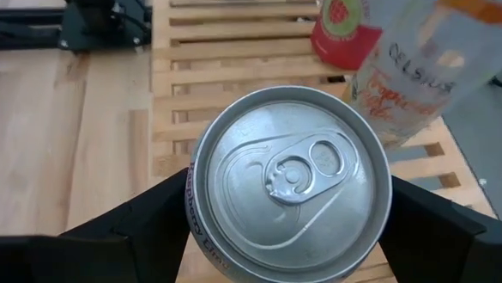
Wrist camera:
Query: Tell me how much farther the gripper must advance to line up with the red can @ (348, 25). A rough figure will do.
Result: About 14 cm along the axis.
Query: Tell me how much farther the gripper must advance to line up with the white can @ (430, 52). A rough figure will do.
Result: About 3 cm along the axis.
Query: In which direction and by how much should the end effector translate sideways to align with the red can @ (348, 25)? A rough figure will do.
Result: That's 6 cm right.
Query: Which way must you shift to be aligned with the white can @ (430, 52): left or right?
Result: Pretty sure it's right.
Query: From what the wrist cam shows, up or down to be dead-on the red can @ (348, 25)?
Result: The gripper should go up.
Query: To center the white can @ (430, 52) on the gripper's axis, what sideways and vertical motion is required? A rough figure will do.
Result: You'd move 7 cm right and 4 cm up.
